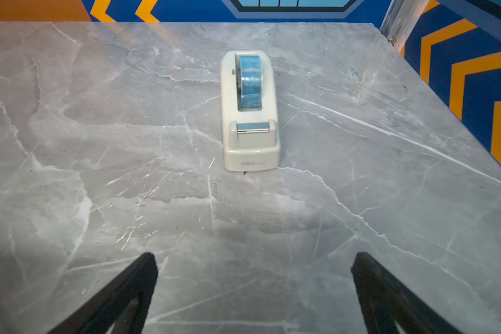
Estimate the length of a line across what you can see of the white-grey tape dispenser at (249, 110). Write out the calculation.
Real size ≈ 5.1 cm
Endpoints: (221, 113), (277, 109)
Apparent size = √((277 − 221)² + (113 − 109)²) = 56 px
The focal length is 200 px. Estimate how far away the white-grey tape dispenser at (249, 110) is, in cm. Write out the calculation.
Depth = focal length × real size ÷ apparent size = 200 × 5.1 ÷ 56 = 18.2 cm
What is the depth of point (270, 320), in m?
0.125
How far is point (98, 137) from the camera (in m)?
0.209
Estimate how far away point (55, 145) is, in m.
0.201
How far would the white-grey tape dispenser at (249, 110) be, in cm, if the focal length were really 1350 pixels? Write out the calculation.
Depth = focal length × real size ÷ apparent size = 1350 × 5.1 ÷ 56 = 122.9 cm
